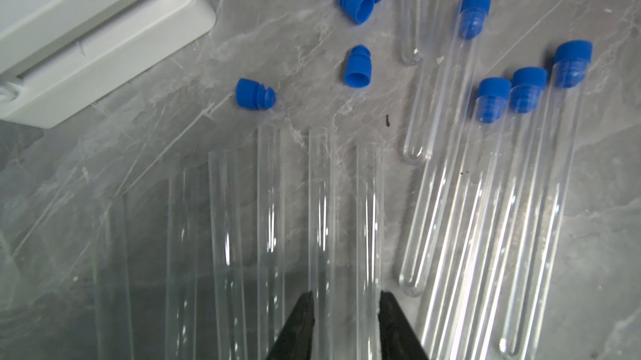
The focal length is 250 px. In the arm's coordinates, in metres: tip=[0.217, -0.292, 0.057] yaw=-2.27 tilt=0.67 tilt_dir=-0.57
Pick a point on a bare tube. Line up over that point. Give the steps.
Bare tube: pixel (182, 238)
Where the gripper would land: (359, 276)
Offset right in the picture ≈ -0.106 m
Offset up in the picture ≈ 0.018 m
Picture right, in the arm's axes = (cos(yaw), sin(yaw)) = (cos(-2.27), sin(-2.27)) = (-0.644, -0.765)
Picture up, in the arm's axes = (-sin(yaw), cos(yaw)) = (0.765, -0.644)
Move = offset right × picture right + offset up × picture up = -0.106 × (-0.644, -0.765) + 0.018 × (0.765, -0.644) = (0.082, 0.069) m
Target = tip + move = (0.217, -0.292) + (0.082, 0.069) = (0.299, -0.223) m
Distance to move = √(0.082² + 0.069²) = 0.107 m
Lined up to begin with (within 0.02 m)? 0.107 ≥ 0.02, so no
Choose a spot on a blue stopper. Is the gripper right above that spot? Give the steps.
Blue stopper: pixel (358, 70)
Where the gripper would land: (359, 276)
Offset right in the picture ≈ 0.001 m
Offset up in the picture ≈ 0.107 m
Picture right, in the arm's axes = (cos(yaw), sin(yaw)) = (cos(-2.27), sin(-2.27)) = (-0.644, -0.765)
Picture up, in the arm's axes = (-sin(yaw), cos(yaw)) = (0.765, -0.644)
Move = offset right × picture right + offset up × picture up = 0.001 × (-0.644, -0.765) + 0.107 × (0.765, -0.644) = (0.081, -0.070) m
Target = tip + move = (0.217, -0.292) + (0.081, -0.070) = (0.298, -0.362) m
Distance to move = √(0.081² + (-0.070)²) = 0.107 m
Lined up (within 0.02 m)? 0.107 ≥ 0.02, so no
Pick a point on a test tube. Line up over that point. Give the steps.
Test tube: pixel (539, 232)
Where the gripper would land: (359, 276)
Offset right in the picture ≈ 0.097 m
Offset up in the picture ≈ 0.023 m
Picture right, in the arm's axes = (cos(yaw), sin(yaw)) = (cos(-2.27), sin(-2.27)) = (-0.644, -0.765)
Picture up, in the arm's axes = (-sin(yaw), cos(yaw)) = (0.765, -0.644)
Move = offset right × picture right + offset up × picture up = 0.097 × (-0.644, -0.765) + 0.023 × (0.765, -0.644) = (-0.045, -0.089) m
Target = tip + move = (0.217, -0.292) + (-0.045, -0.089) = (0.172, -0.381) m
Distance to move = √((-0.045)² + (-0.089)²) = 0.100 m
Lined up to begin with (within 0.02 m)? 0.100 ≥ 0.02, so no
